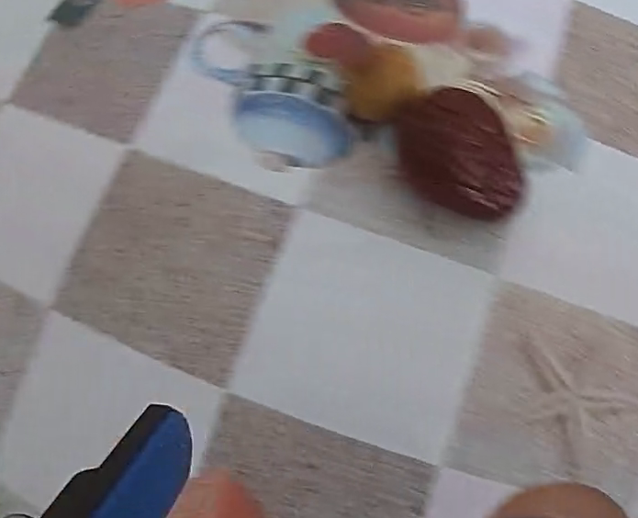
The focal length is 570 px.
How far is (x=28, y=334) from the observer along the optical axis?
6.52 inches

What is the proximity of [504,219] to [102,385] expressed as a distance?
13.2 cm

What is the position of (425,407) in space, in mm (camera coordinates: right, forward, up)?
(30, 156, -43)

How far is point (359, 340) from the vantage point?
16.2 cm

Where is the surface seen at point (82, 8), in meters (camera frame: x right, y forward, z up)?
(-0.101, 0.202, 0.100)

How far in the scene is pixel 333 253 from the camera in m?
0.170

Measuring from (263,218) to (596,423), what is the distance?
0.121 m

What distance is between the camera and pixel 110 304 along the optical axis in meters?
0.168

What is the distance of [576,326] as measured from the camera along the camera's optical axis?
0.527 ft

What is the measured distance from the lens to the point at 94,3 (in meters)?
0.202

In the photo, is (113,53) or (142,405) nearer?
(142,405)

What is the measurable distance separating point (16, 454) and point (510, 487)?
0.152 m

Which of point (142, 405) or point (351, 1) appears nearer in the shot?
point (142, 405)

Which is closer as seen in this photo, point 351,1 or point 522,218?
point 522,218

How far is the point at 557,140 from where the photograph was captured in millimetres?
177

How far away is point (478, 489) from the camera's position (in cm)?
14.8

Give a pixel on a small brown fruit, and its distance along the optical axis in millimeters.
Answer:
[377,81], 166 millimeters

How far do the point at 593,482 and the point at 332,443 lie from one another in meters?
0.079
